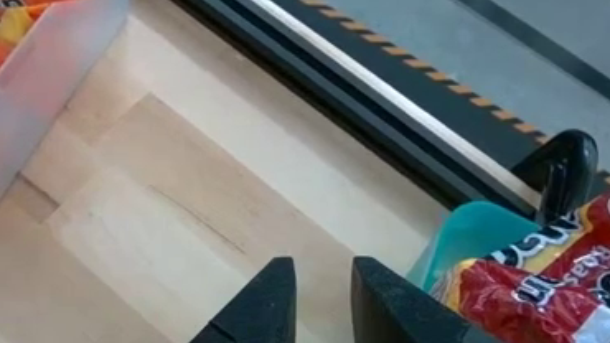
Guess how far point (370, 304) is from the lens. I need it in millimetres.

94 millimetres

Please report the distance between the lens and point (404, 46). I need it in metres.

1.405 metres

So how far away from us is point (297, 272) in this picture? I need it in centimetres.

25.3 centimetres

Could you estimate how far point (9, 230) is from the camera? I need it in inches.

9.4 inches

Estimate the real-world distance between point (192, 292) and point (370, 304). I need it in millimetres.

163 millimetres

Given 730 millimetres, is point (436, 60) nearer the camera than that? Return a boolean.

False

